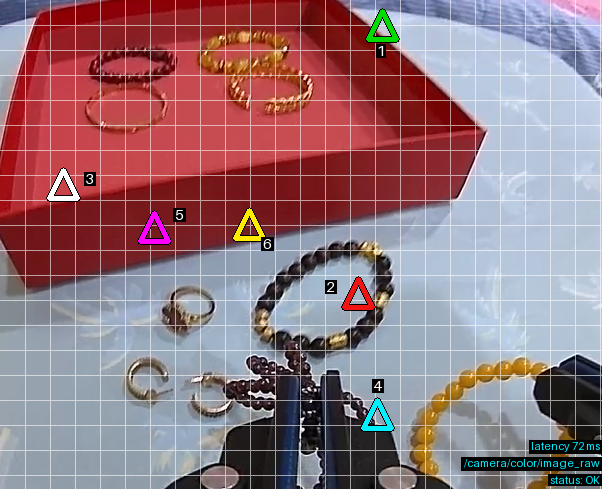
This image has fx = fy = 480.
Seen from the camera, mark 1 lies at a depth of 17.4 in.
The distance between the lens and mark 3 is 9.6 in.
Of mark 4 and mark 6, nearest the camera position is mark 4.
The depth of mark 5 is 7.9 in.
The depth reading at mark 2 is 8.8 in.
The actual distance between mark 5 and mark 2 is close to 3.9 in.
